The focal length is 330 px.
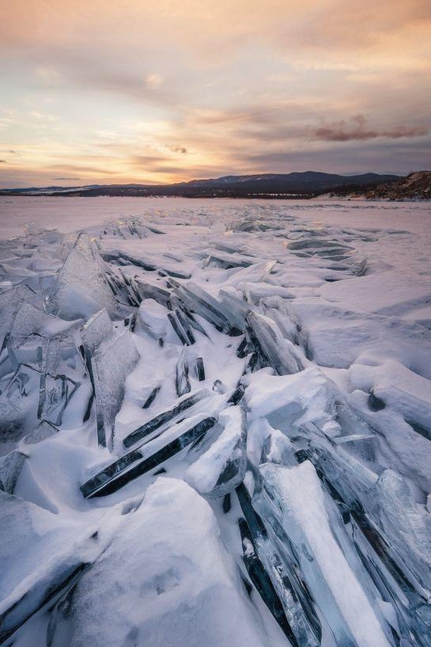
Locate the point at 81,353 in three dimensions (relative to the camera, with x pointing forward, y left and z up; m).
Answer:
(2.11, 0.87, -0.20)

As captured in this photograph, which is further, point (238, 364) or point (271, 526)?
point (238, 364)

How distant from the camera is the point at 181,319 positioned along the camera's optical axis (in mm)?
2739

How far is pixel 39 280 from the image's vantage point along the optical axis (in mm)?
3305

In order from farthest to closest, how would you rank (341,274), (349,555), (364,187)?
(364,187) > (341,274) > (349,555)

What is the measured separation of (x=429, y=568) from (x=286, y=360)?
1249 mm

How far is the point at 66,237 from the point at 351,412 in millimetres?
5443

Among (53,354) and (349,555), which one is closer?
(349,555)

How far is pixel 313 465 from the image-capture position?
1.25 meters

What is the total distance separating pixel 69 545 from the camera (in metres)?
0.96

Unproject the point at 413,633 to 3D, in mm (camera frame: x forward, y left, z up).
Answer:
(847, -537, -842)

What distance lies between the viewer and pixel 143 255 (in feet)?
17.2

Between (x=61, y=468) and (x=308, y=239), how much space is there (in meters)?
5.83

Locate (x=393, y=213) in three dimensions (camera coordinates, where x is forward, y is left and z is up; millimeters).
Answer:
(14091, -7301, 4434)

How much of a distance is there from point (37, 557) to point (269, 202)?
29399 mm

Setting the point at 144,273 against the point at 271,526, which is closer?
the point at 271,526

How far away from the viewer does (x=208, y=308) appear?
2.86m

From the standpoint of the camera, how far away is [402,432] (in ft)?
5.03

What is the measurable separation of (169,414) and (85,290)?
5.48 feet

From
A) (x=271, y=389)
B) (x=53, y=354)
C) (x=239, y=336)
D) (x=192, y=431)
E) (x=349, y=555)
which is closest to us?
(x=349, y=555)

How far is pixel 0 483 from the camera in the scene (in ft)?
4.03

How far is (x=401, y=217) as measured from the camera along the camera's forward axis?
40.6 ft

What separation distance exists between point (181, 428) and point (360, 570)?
0.80 m
